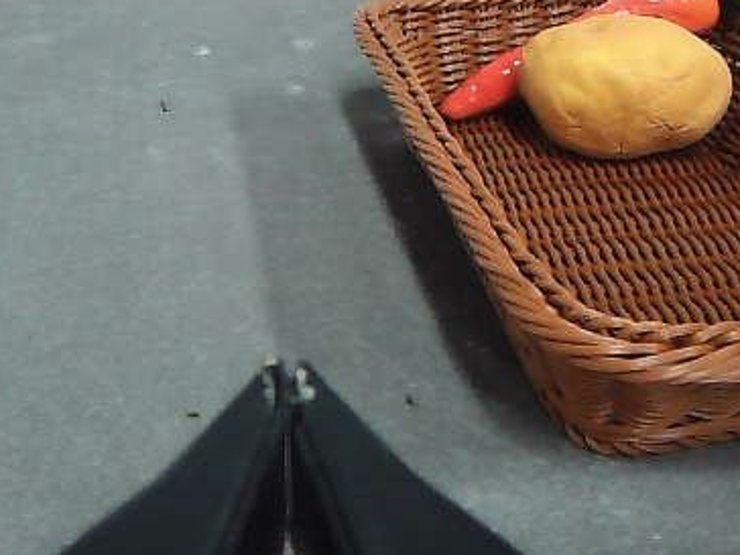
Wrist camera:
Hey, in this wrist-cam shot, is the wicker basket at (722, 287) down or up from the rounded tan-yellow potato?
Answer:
down
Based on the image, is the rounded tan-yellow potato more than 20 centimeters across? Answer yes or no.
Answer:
no
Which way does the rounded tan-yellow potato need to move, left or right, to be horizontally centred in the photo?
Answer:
left
